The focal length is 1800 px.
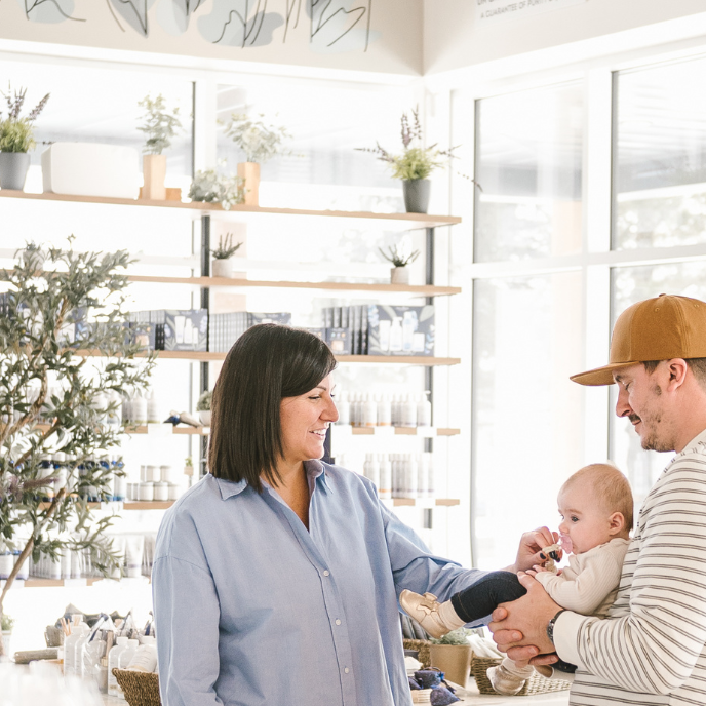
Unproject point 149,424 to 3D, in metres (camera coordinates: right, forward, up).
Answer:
(-0.86, 7.64, -0.30)

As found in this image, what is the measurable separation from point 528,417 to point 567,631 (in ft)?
18.9

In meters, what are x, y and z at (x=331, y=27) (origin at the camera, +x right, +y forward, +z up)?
(-0.10, 8.58, 1.55)

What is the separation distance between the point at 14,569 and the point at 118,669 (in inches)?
101

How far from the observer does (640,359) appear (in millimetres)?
2879

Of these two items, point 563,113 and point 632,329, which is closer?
point 632,329

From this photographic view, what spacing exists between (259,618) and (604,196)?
5478mm

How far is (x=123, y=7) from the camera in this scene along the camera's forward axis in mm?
8145

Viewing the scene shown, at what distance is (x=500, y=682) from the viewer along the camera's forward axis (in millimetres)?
4986

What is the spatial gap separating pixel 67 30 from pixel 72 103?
0.34 m

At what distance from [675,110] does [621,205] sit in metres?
0.57

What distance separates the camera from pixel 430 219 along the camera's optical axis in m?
8.53

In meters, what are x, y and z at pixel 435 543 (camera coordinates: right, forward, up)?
(0.41, 8.83, -0.94)

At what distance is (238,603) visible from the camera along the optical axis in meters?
2.92

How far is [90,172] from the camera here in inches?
306

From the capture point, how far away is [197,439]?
806 cm

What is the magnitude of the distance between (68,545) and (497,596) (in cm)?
426

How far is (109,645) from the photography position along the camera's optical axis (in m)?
4.85

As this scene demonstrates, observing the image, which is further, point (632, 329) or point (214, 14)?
point (214, 14)

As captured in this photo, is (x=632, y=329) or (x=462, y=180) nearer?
(x=632, y=329)

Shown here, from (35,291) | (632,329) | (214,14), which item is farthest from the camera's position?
(214,14)

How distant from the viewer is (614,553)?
3.00m

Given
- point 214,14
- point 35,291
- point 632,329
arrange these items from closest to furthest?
point 632,329
point 35,291
point 214,14
